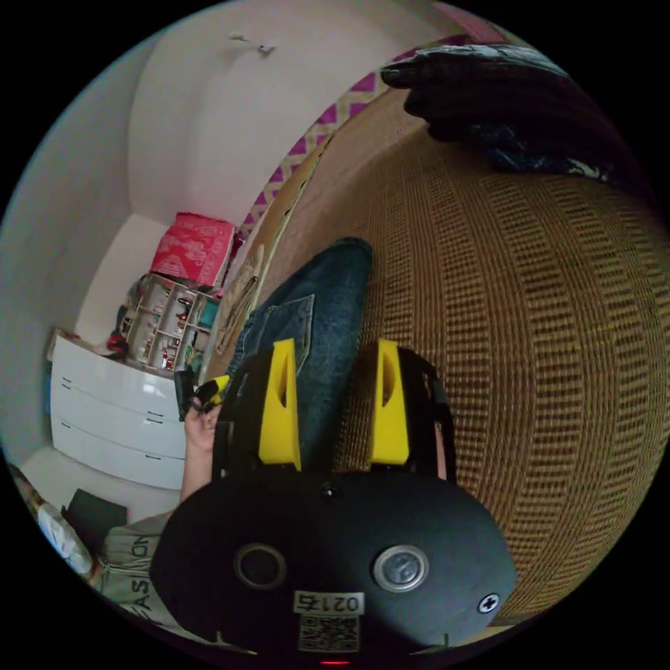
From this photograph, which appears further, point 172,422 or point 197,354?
point 197,354

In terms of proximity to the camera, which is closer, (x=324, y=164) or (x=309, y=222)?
(x=309, y=222)

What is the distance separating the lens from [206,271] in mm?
2293

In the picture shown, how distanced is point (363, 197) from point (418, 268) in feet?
0.85

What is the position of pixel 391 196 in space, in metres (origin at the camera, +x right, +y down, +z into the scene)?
(0.092, -0.238, 0.270)

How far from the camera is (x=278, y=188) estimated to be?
1772mm

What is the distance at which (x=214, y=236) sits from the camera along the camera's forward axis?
2288 mm

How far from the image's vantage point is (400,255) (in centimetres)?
21.7

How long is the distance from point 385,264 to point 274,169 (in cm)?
224.0

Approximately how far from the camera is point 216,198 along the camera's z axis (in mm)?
1899

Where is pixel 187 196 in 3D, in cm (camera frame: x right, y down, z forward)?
(-201.3, -193.8, 177.8)

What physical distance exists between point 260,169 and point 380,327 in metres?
2.39

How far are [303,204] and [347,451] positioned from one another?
842 millimetres

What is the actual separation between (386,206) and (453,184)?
11.8 centimetres

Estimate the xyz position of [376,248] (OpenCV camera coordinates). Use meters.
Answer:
(0.056, -0.129, 0.258)

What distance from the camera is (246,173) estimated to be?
157.8 cm

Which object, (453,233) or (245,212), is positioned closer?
(453,233)

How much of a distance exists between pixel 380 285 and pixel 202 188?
2935 millimetres

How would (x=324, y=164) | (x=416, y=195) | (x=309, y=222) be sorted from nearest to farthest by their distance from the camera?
1. (x=416, y=195)
2. (x=309, y=222)
3. (x=324, y=164)

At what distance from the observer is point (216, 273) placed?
7.731 ft

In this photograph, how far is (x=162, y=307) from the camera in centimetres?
226.8

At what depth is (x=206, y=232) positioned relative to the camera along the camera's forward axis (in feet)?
7.32

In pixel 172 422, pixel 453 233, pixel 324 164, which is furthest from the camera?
pixel 172 422
